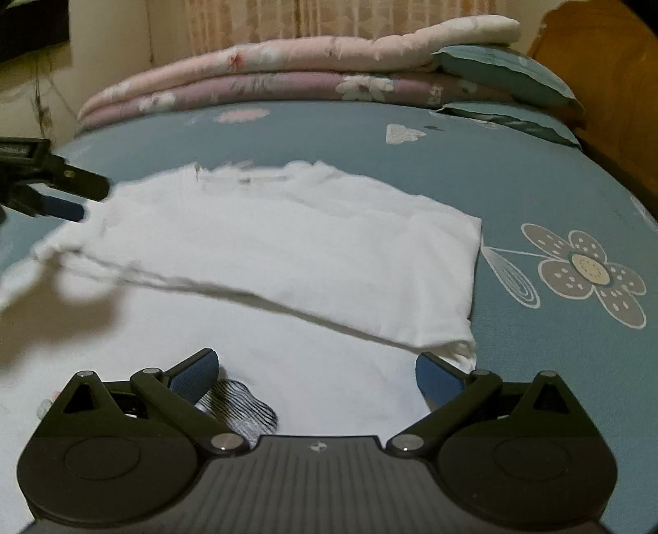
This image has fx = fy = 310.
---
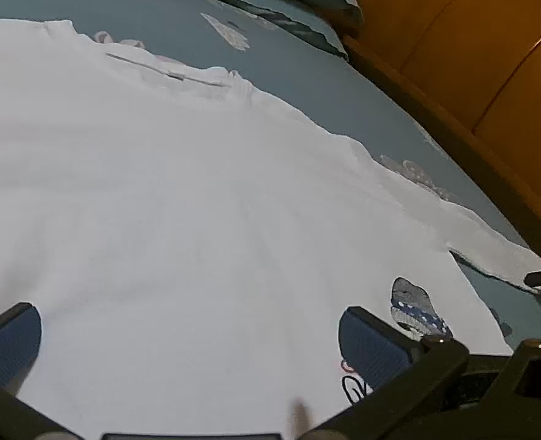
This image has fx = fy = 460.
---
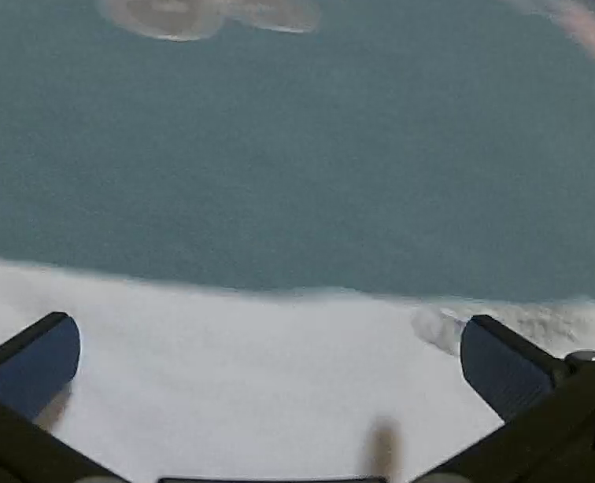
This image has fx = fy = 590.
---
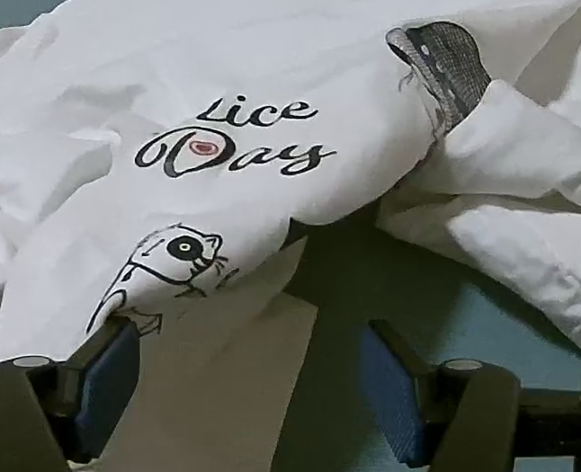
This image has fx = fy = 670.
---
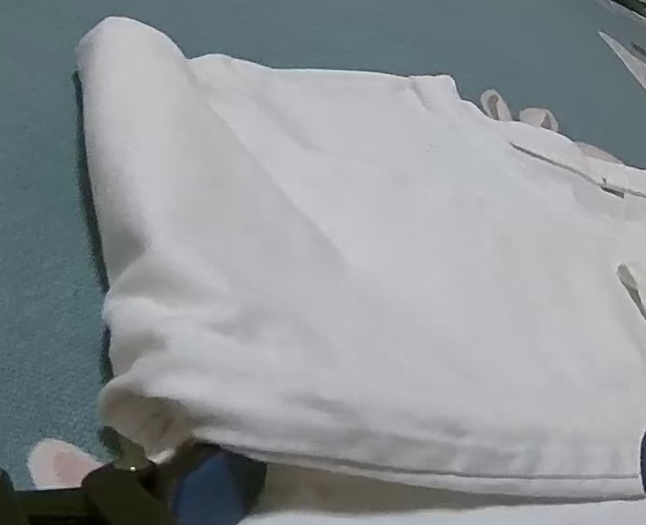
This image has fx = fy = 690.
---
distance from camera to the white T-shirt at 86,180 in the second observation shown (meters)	0.210
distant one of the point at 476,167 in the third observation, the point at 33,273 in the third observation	point at 476,167 in the third observation
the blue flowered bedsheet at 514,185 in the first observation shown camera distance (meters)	0.332
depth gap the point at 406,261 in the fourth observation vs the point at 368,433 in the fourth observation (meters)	0.042
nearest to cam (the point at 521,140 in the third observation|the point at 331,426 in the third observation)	point at 331,426 in the third observation
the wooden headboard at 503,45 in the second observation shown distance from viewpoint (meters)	0.874
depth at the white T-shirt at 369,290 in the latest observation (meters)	0.206
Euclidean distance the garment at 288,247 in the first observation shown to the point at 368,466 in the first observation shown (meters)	0.186
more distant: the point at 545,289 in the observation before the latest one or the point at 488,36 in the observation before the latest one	point at 488,36 in the observation before the latest one
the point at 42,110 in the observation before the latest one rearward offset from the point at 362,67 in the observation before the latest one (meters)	0.150
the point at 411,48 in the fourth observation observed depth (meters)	0.252
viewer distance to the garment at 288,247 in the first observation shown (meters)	0.221
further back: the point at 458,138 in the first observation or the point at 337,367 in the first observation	point at 458,138 in the first observation
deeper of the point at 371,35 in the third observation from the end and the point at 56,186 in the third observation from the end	point at 371,35 in the third observation from the end
